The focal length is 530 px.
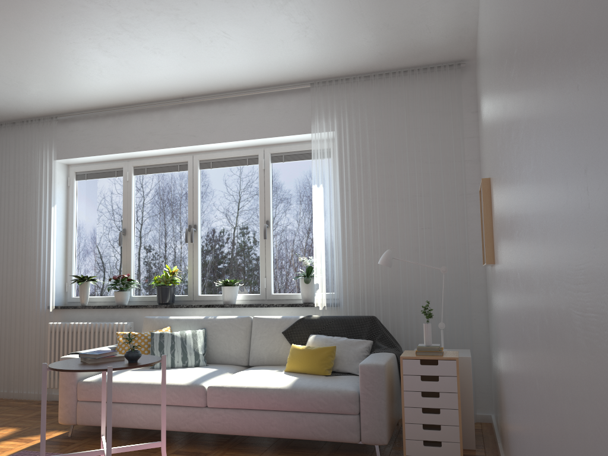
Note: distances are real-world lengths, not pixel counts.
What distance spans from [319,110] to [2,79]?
108 inches

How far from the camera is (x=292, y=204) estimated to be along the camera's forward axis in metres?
4.99

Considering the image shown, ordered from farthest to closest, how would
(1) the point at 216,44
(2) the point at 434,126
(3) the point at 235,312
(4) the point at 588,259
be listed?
(3) the point at 235,312 → (2) the point at 434,126 → (1) the point at 216,44 → (4) the point at 588,259

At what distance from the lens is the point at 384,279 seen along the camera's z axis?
14.2ft

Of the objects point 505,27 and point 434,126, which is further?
point 434,126

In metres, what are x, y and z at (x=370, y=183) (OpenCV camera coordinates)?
(0.56, -0.45, 4.46)

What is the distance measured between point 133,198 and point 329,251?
7.43 feet

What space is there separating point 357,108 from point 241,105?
3.71 ft

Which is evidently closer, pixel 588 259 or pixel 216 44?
pixel 588 259

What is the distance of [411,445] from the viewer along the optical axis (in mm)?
3199

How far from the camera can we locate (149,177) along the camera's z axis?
5452 millimetres

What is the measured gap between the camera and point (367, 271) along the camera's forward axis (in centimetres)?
442

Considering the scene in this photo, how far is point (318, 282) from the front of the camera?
452 centimetres

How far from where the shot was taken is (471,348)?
4127 mm

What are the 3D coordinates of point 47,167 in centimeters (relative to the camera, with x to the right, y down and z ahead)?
(-265, -72, 543)

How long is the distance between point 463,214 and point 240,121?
2200 mm

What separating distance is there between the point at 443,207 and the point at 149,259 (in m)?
2.96

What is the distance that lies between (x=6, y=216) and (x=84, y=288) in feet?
3.96

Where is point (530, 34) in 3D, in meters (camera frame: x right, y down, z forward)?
(0.58, -0.52, 1.35)

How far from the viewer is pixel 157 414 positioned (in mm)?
3658

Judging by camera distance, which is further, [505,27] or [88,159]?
[88,159]

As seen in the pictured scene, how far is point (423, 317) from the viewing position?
4253 mm

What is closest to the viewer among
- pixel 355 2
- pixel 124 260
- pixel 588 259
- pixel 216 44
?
pixel 588 259
